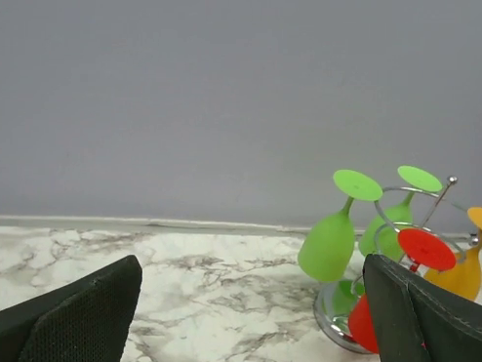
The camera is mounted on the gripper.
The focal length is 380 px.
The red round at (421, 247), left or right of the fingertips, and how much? Right: 0.195 m.
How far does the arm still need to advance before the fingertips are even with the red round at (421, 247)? 0.189 m.
